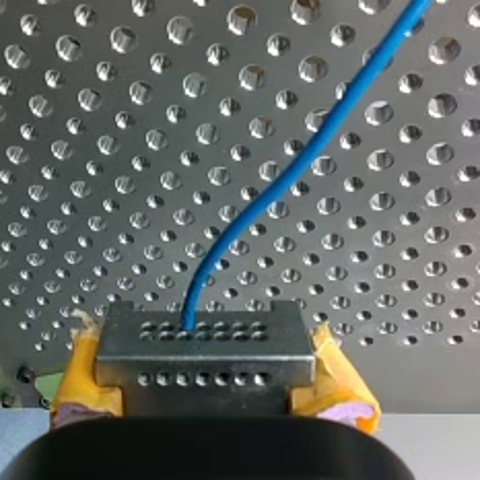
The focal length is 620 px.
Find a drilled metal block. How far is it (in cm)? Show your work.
Pixel: (223, 367)
Endpoints: (97, 359), (311, 357)
Span in the image = √((311 − 97)² + (359 − 357)²) = 214 px
Real span ≈ 3.9 cm
Distance = focal length × real span ÷ span in the image = 620 × 3.9 ÷ 214 = 11.3 cm
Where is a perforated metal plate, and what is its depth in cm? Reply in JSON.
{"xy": [48, 139], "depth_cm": 24.6}
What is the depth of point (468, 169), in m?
0.231
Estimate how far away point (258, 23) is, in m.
0.199
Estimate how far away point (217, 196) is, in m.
0.256
